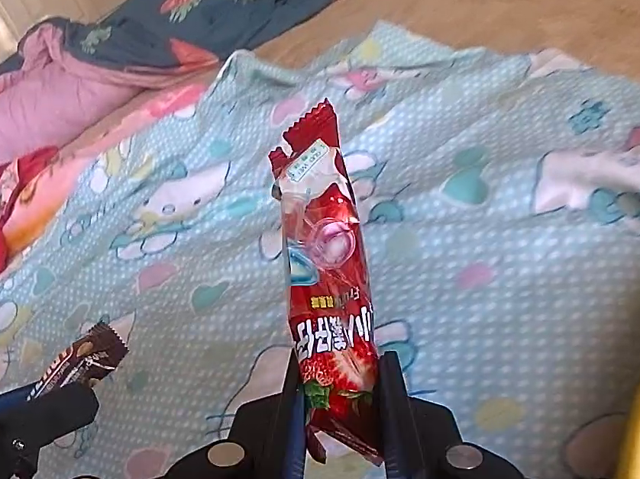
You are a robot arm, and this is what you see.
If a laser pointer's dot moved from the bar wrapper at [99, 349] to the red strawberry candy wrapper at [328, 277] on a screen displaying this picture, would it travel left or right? right
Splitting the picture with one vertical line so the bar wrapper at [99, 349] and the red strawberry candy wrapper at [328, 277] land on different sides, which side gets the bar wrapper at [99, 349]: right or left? left
